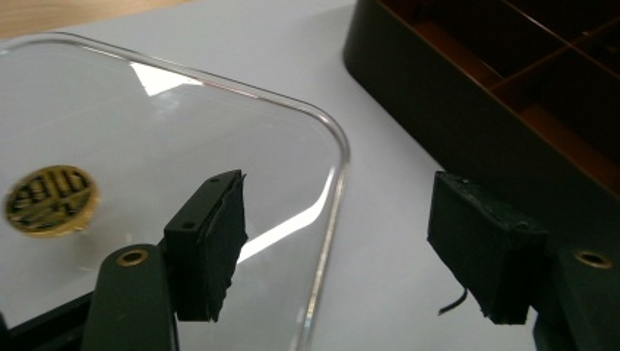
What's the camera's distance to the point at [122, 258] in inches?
2.6 in.
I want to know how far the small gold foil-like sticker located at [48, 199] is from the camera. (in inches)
5.3 in.
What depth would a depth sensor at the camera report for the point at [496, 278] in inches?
2.7 in.
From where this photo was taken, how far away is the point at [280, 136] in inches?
8.4 in.
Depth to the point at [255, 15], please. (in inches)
11.0 in.
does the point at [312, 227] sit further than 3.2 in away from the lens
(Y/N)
Y.
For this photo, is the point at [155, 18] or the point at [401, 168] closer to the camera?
The point at [401, 168].
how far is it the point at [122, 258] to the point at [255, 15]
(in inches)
10.6 in.
